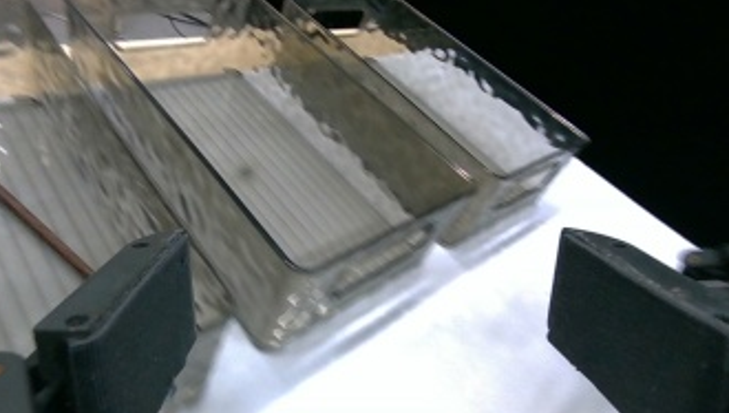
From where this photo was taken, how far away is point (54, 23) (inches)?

12.0in.

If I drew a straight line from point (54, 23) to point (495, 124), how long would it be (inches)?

14.9in.

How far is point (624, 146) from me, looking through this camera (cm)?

110.8cm.

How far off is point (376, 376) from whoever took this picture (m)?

0.274m.

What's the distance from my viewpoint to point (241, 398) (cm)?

23.6cm.

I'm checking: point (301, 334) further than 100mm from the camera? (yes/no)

Yes.

